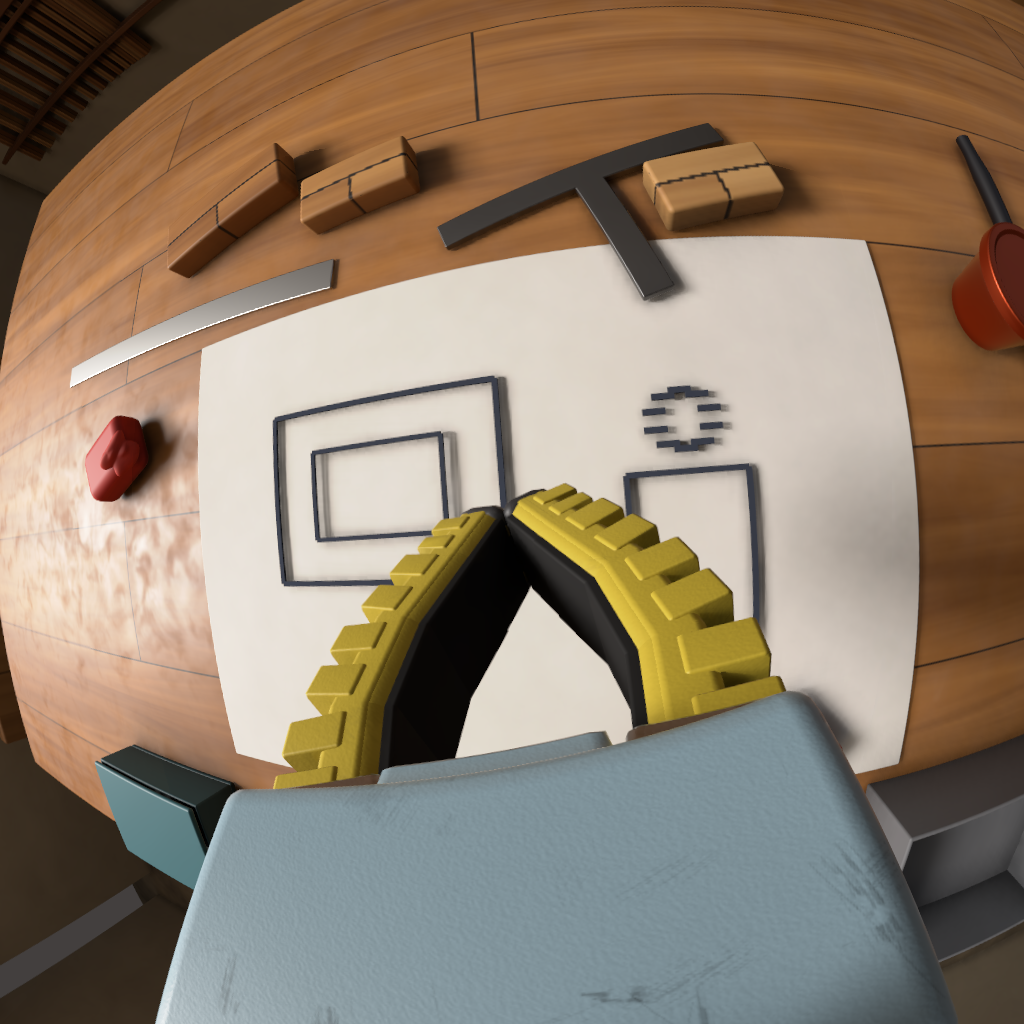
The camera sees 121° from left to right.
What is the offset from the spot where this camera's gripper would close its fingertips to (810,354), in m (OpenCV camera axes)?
(0.149, -0.089, 0.063)

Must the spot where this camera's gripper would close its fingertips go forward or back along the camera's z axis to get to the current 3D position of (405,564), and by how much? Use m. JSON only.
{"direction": "back", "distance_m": 0.022}

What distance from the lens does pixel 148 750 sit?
0.319 meters

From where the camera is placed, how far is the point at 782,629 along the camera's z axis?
0.683 feet

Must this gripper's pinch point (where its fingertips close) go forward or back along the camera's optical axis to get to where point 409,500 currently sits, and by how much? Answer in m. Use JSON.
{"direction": "forward", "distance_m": 0.111}

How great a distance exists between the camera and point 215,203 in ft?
0.869

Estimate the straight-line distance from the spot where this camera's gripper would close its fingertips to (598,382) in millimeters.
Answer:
121

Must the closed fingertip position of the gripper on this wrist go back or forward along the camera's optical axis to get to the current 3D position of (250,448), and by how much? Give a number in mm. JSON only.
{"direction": "forward", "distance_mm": 137}

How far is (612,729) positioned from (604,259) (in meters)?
0.243

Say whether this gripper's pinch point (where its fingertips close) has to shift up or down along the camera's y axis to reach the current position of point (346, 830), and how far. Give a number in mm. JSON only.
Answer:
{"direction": "down", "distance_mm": 27}

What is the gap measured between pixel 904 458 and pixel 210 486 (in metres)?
0.419

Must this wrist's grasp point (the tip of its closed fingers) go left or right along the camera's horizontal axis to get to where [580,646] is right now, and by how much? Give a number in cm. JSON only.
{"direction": "right", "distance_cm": 3.2}

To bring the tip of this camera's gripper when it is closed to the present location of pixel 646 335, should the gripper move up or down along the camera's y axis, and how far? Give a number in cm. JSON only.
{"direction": "up", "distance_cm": 9.7}

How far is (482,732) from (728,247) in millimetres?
291

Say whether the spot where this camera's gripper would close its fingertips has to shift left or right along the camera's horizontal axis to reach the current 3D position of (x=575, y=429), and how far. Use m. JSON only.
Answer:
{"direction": "right", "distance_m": 0.029}

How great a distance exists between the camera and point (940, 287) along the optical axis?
0.599 feet

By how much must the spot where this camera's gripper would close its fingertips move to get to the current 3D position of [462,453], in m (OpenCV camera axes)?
(-0.027, -0.039, 0.104)

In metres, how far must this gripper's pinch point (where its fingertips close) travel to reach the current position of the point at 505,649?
0.117

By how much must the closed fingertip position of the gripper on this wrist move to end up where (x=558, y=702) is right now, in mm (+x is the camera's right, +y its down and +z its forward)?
(22, 88, 94)

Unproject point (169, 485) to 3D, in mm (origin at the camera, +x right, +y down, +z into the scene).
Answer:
(-258, -20, 301)
